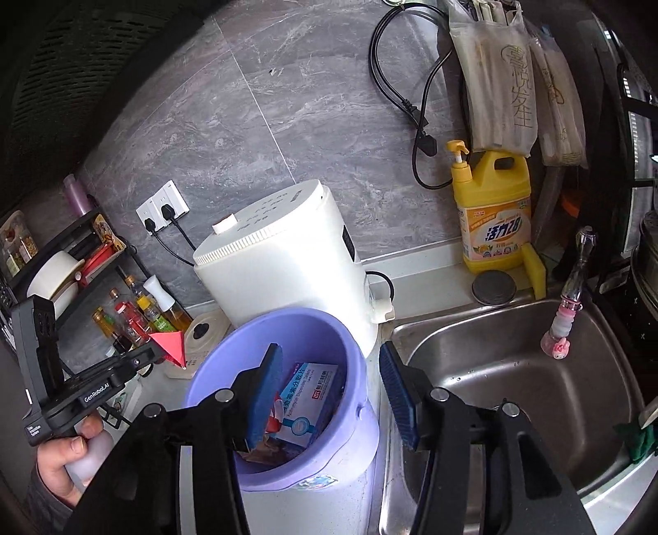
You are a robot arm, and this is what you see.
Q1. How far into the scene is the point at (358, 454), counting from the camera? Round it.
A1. roughly 21 centimetres

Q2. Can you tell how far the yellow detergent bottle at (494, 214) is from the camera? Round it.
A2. roughly 33 centimetres

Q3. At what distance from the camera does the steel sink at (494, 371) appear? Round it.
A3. roughly 40 centimetres

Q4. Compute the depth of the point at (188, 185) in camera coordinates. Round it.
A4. roughly 47 centimetres

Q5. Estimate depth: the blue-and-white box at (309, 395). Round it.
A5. roughly 26 centimetres

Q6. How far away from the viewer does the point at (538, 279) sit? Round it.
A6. roughly 30 centimetres

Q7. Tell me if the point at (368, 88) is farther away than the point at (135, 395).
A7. no

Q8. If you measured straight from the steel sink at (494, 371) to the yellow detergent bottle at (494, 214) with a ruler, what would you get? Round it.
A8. roughly 30 centimetres

